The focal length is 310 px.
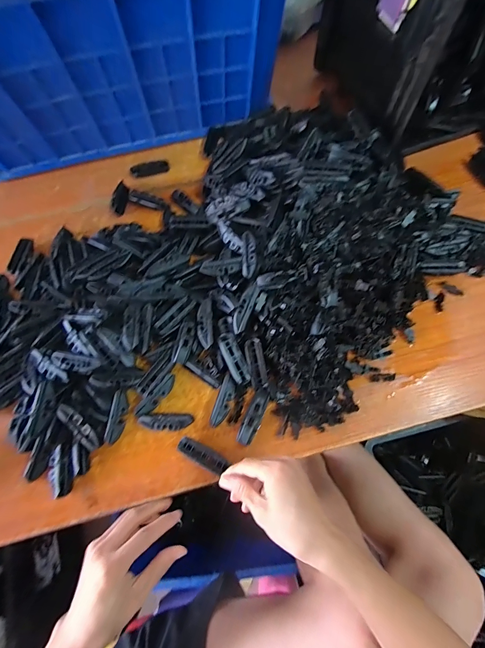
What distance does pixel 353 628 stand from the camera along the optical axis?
27.7cm

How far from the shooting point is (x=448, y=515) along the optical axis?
69.9 centimetres

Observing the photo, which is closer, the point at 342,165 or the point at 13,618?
the point at 342,165

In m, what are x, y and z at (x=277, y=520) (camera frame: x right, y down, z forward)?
(0.032, 0.177, 0.278)

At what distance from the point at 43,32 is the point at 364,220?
0.489m

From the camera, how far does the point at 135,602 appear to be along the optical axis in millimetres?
291

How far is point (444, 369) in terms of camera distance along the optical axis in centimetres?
43.7

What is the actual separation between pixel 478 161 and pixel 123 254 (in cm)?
66.7

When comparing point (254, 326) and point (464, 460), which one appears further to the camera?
point (464, 460)

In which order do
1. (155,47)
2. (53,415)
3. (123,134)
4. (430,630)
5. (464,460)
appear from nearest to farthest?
1. (430,630)
2. (53,415)
3. (155,47)
4. (123,134)
5. (464,460)

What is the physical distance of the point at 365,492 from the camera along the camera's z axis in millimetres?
505

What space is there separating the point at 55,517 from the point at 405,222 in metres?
0.626

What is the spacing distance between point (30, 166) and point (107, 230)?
248mm

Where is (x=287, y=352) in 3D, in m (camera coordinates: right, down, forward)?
(0.060, 0.037, 0.411)

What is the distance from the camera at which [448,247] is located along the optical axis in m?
0.494

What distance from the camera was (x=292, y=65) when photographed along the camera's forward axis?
0.738 metres

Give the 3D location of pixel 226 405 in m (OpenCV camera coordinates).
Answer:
(-0.021, 0.110, 0.413)

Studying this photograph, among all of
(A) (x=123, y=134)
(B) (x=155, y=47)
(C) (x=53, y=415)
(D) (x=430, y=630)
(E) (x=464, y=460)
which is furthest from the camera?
(E) (x=464, y=460)

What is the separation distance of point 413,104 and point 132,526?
28.02 inches

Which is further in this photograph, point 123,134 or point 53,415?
point 123,134

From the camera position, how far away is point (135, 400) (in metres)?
0.435

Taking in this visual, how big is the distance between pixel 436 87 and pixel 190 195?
0.507 m

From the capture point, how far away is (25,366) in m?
0.425
